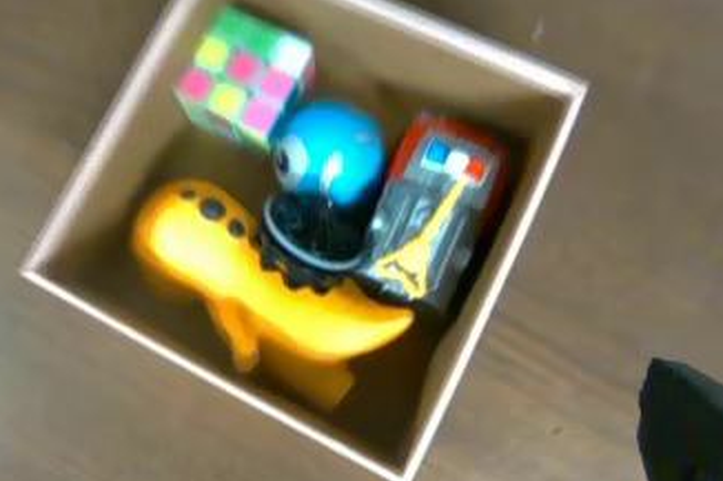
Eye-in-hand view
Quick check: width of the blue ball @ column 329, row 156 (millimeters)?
55 mm
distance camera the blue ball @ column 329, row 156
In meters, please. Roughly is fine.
0.36 m
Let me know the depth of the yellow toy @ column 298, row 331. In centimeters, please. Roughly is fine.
34 cm
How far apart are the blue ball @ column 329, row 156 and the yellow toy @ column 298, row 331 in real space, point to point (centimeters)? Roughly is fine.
9 cm
